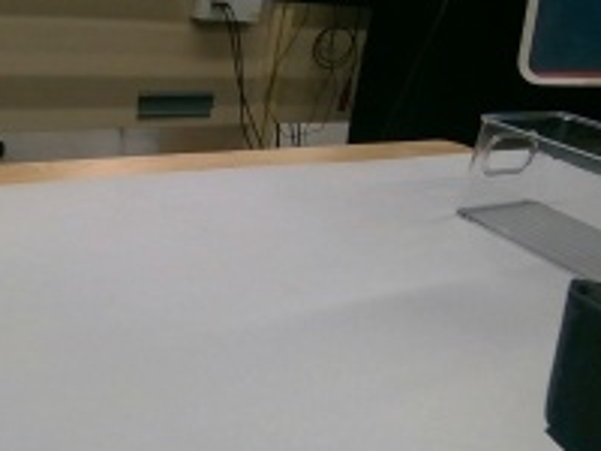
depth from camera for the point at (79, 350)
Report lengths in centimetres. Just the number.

26.7

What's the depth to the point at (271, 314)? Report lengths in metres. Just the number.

0.329

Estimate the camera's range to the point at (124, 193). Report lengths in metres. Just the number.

0.437

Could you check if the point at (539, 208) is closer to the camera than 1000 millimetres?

Yes

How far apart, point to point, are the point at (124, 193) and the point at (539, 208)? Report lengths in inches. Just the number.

11.2

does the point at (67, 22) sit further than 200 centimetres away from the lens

No

